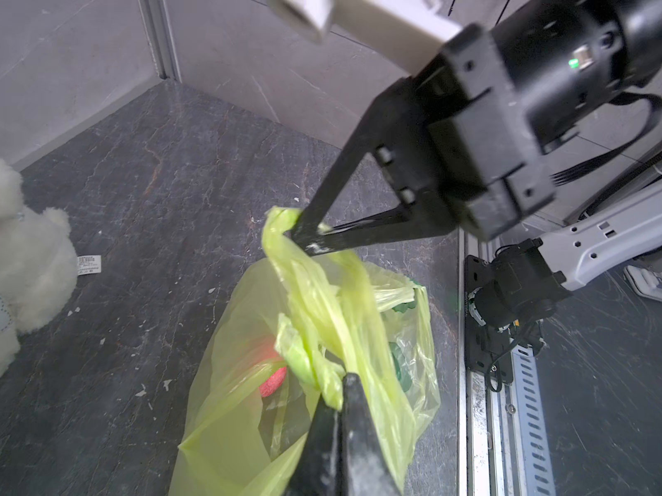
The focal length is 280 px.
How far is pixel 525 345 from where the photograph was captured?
448 millimetres

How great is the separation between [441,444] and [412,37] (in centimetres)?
40.6

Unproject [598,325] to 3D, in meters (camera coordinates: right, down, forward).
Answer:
(0.498, 0.135, 0.502)

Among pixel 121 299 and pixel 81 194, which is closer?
pixel 121 299

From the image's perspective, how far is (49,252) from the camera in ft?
1.03

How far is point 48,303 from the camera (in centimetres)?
32.4

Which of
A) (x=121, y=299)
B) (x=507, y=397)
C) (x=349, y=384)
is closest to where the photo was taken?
(x=349, y=384)

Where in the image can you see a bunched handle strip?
(310, 355)

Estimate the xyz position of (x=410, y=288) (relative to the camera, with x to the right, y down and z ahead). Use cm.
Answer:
(5.9, 2.7, 20.5)

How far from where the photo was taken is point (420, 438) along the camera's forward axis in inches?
13.69

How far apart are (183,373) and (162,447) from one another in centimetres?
6.6

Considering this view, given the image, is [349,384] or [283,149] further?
[283,149]

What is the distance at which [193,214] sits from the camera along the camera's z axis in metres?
0.45

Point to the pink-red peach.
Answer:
(274, 380)

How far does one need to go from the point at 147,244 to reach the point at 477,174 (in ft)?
1.45

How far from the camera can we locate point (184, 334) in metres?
0.35

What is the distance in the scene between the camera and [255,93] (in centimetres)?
64.6

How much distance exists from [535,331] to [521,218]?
485mm

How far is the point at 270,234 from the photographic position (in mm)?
138
